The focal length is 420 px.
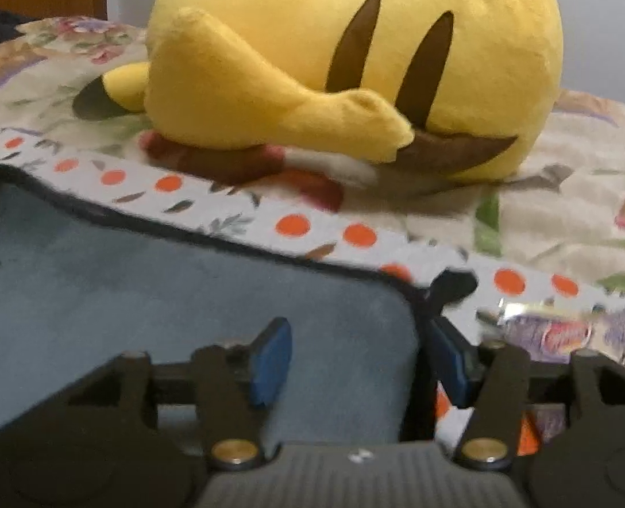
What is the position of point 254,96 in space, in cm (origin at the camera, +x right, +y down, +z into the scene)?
(-3.9, -10.1, 26.0)

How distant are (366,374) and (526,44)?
9.64 inches

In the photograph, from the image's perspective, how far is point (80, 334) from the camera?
0.568 feet

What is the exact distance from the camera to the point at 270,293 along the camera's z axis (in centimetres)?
20.6

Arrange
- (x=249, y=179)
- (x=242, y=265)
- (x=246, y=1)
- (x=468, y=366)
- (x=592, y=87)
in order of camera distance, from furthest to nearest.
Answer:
(x=592, y=87) > (x=249, y=179) > (x=246, y=1) > (x=242, y=265) > (x=468, y=366)

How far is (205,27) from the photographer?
9.09 inches

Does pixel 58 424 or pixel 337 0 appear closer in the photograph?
pixel 58 424

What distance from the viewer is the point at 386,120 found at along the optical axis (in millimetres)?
269

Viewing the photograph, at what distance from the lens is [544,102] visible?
0.279 m

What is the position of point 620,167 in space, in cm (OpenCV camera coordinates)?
(36.6, -10.0, 40.5)

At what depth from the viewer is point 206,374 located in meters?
0.085

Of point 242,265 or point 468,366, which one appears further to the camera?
point 242,265

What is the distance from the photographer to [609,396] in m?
0.071

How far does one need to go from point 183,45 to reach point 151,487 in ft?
0.842

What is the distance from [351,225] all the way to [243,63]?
12.4 centimetres

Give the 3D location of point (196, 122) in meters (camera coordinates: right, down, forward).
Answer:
(-0.087, -0.095, 0.296)

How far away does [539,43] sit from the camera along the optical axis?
246mm

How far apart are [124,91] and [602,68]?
135.5cm

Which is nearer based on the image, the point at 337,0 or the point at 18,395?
the point at 18,395

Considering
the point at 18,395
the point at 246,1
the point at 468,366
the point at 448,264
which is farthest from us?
the point at 246,1

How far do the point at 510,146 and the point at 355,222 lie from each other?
0.141 metres

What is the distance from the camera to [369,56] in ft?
0.940

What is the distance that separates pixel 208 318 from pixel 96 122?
0.334 meters
